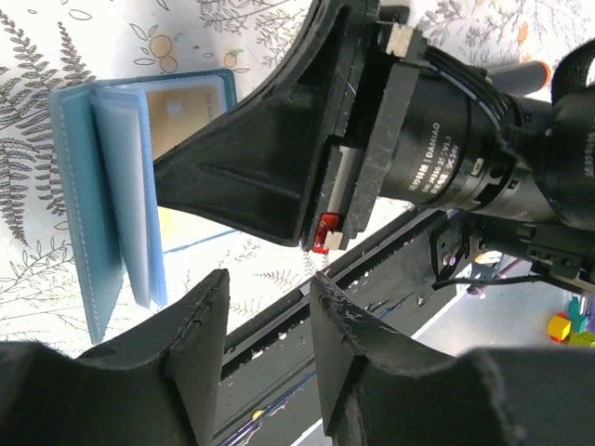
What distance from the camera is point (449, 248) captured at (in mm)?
438

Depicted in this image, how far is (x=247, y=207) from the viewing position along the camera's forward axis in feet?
0.589

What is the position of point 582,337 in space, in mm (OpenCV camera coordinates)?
(519, 210, 753)

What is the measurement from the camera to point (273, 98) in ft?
0.504

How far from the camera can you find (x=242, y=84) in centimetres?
24.9

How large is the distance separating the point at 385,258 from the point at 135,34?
282 millimetres

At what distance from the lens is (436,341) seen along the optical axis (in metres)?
0.493

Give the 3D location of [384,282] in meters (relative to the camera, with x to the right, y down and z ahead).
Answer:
(0.084, 0.059, 0.396)

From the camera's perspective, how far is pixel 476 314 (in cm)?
54.5

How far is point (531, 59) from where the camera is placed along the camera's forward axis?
45.8 cm

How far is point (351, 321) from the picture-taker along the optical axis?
9.3 centimetres

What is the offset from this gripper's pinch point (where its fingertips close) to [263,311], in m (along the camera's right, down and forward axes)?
(-0.016, 0.049, 0.164)

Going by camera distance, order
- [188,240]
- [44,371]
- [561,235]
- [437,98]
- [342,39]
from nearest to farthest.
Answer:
[44,371]
[342,39]
[437,98]
[561,235]
[188,240]

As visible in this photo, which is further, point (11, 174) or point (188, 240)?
point (188, 240)

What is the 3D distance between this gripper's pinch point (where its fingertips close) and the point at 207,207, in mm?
51

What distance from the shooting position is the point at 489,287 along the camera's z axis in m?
0.547

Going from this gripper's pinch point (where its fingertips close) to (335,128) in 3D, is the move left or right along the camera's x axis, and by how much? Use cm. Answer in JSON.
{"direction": "right", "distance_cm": 2.5}

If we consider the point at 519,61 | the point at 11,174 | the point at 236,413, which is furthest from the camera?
the point at 519,61

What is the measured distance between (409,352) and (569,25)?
57.4 cm

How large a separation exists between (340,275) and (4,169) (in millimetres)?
263

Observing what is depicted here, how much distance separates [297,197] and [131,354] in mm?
110

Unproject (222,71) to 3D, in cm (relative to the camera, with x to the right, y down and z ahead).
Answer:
(-4.5, -9.1, 23.6)

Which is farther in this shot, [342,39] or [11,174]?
[11,174]

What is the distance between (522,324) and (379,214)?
451mm

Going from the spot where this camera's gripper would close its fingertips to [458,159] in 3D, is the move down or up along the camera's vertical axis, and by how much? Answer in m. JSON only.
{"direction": "up", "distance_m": 0.046}

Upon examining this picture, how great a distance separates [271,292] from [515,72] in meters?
0.310

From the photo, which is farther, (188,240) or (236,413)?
(236,413)
